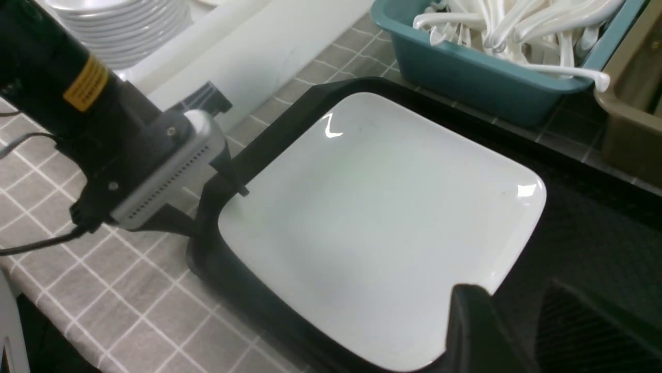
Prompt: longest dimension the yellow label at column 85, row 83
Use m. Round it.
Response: Around 0.03 metres, longest side.

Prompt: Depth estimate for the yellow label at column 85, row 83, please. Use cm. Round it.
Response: Depth: 28 centimetres.

